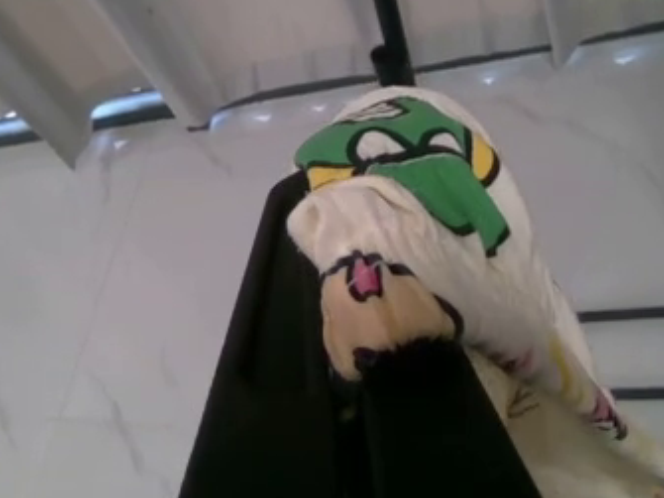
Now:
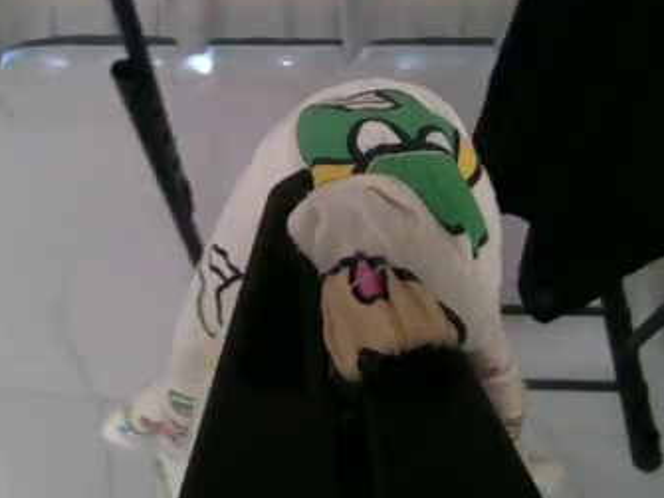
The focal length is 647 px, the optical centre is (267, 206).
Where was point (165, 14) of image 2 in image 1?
[361, 53]
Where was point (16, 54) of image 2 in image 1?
[225, 115]
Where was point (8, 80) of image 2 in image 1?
[220, 140]
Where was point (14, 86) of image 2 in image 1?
[225, 144]
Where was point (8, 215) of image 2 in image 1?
[237, 261]
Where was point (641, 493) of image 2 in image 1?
out of view
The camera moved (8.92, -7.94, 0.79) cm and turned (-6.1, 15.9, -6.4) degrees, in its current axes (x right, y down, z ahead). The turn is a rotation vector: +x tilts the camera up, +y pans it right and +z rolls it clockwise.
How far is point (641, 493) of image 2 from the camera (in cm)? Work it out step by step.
Match in image 1: out of view, so can't triangulate
Depth ≈ 105.7 cm
